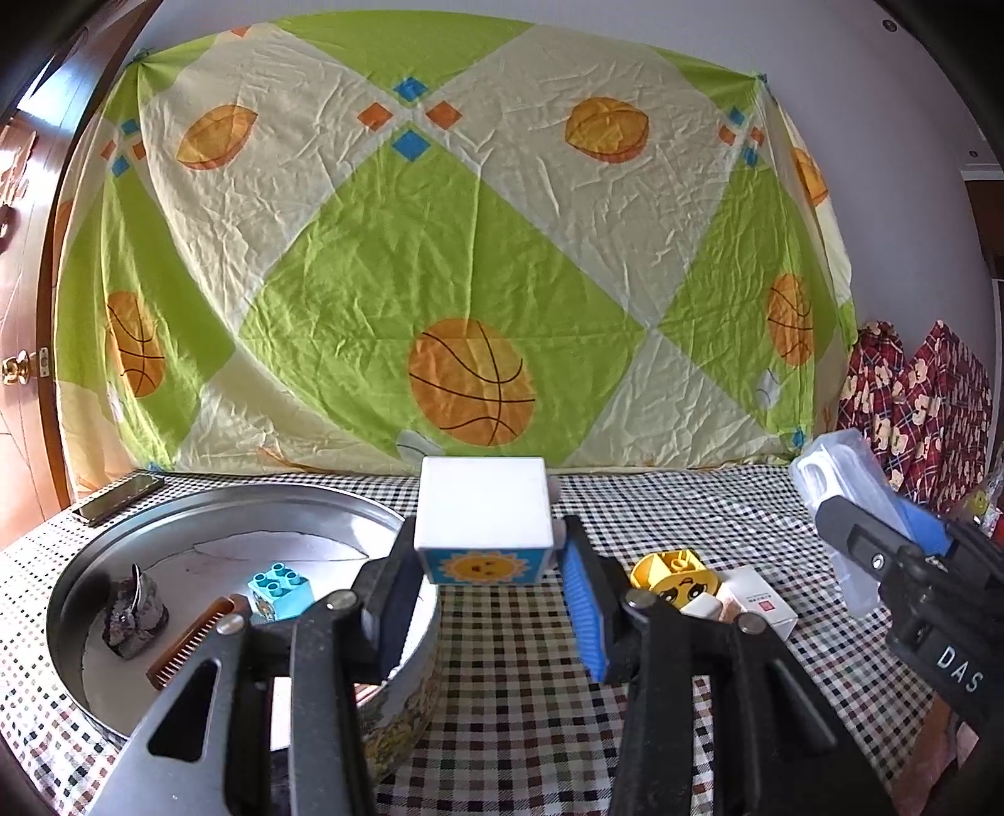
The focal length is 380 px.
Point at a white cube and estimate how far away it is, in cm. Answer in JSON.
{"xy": [484, 502], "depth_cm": 10.8}
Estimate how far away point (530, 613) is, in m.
0.255
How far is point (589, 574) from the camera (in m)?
0.087
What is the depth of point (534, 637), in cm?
23.0
